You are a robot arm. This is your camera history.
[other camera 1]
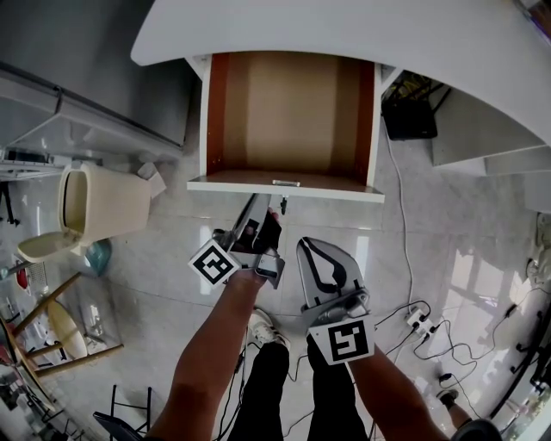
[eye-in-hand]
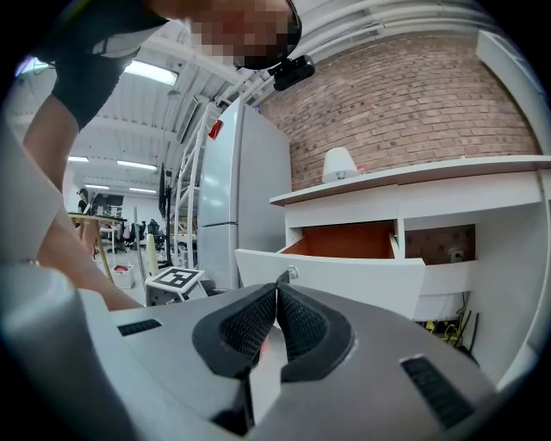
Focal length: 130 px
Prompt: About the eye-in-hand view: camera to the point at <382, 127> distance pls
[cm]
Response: 61.1 cm

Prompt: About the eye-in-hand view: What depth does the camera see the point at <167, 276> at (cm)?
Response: 14.1 cm

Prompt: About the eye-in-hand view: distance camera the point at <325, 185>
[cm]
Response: 28.0 cm

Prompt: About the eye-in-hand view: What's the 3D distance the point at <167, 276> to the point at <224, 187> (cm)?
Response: 54.0 cm

